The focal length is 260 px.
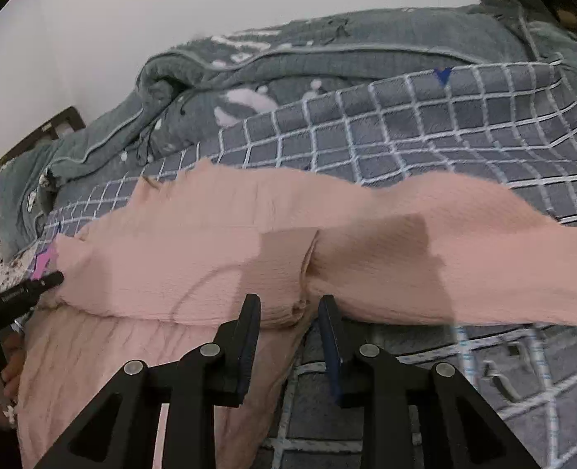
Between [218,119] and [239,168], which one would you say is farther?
[218,119]

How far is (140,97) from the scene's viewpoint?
0.374 m

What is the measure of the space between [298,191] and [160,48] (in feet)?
2.729

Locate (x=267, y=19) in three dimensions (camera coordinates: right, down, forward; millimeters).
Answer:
(-59, -598, 521)

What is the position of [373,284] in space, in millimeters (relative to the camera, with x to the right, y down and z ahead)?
(44, 26, 126)

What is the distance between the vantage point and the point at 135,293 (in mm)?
178

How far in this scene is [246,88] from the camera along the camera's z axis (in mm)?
324

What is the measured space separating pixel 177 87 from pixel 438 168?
42.7 cm

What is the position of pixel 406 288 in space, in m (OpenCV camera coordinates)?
(0.059, 0.027, 0.117)

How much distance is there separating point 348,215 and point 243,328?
119 mm

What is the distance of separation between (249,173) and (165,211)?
106 millimetres

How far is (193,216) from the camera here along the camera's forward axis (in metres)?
0.243

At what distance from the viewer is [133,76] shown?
0.693 meters

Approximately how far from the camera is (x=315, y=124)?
11.39 inches

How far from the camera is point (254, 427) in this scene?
91mm

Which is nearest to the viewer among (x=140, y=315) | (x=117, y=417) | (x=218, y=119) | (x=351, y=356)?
(x=117, y=417)

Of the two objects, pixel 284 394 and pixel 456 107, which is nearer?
pixel 284 394

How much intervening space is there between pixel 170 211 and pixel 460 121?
0.346m

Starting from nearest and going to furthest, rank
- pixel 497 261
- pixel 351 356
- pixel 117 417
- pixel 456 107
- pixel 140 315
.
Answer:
pixel 117 417
pixel 351 356
pixel 497 261
pixel 140 315
pixel 456 107

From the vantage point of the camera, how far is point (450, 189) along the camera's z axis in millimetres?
130

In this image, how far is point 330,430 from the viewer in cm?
8.3

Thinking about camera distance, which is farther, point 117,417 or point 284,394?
point 284,394
